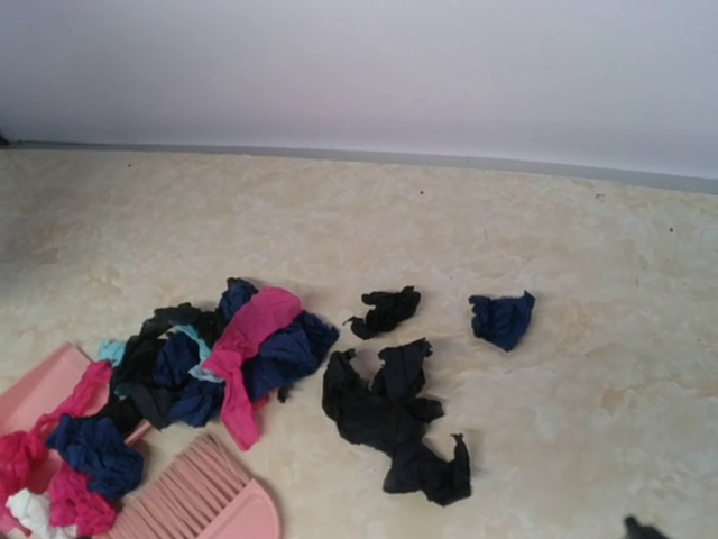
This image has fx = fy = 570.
What's the z-distance of the point at x=123, y=103 from the camera in cm?
That's 71.1 centimetres.
The point at x=268, y=74: how much farther than the point at x=632, y=418 in cm?
About 23.5 centimetres.
Give me the depth of the point at x=690, y=392. In cm, please.
It's about 37.1 centimetres away.
Which one's nearer, the point at x=196, y=336 or the point at x=83, y=193?
That's the point at x=196, y=336.
